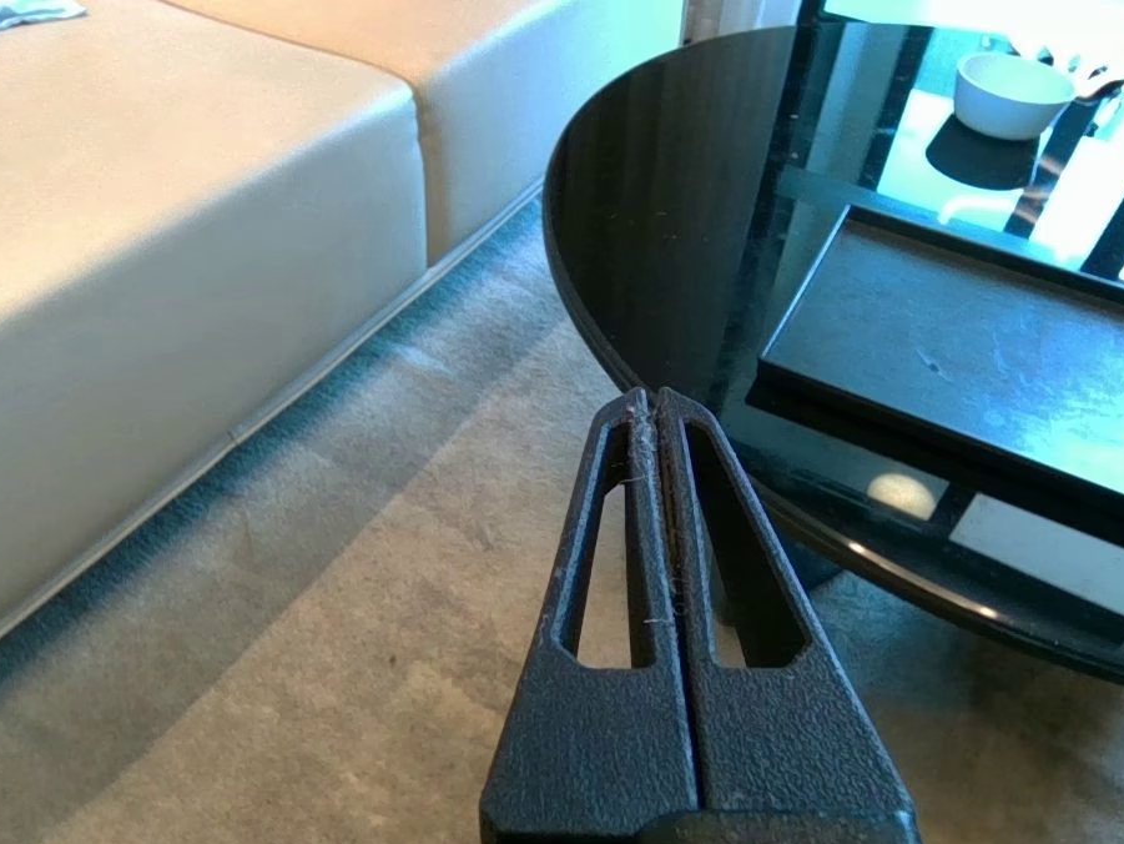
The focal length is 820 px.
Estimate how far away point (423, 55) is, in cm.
98.5
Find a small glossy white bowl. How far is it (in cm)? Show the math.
Position in the image: (1011, 91)
Endpoints: (955, 86), (1063, 108)
Span in the image = √((1063 - 955)² + (108 - 86)²) = 110 px
Physical span ≈ 10.6 cm
Depth = focal length · physical span / span in the image = 820 · 10.6 / 110 = 79.0 cm
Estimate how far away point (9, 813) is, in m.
0.76
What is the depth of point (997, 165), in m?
0.80
